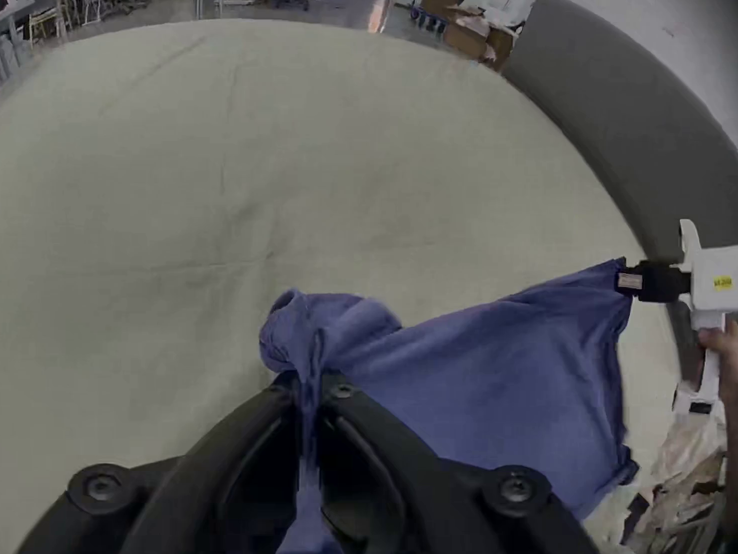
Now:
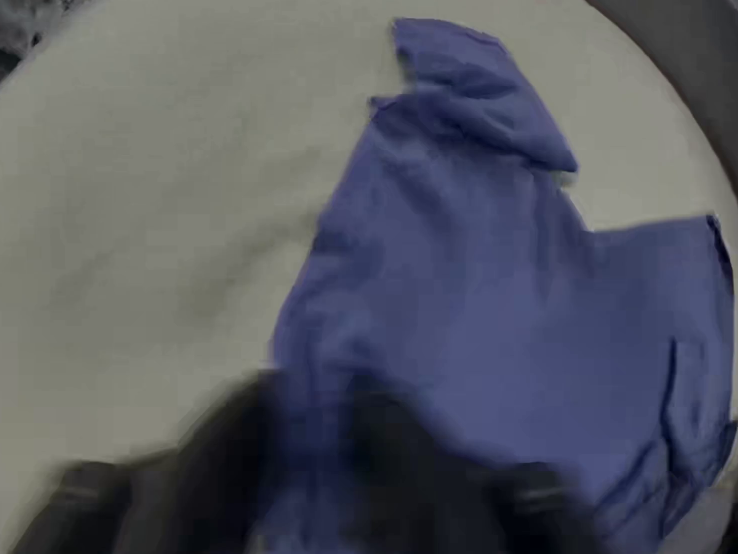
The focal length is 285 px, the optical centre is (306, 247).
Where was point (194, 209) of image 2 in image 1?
[127, 452]
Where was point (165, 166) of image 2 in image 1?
[97, 410]
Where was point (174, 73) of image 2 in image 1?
[84, 294]
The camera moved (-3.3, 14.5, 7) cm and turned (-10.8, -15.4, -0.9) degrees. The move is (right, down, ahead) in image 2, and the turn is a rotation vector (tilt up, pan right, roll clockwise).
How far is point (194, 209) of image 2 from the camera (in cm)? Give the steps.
In image 1: (127, 452)
Lens distortion: too large to triangulate
Estimated depth ≈ 14.6 cm
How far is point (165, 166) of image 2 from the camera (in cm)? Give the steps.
In image 1: (97, 410)
Lens distortion: too large to triangulate
Estimated depth ≈ 16.0 cm
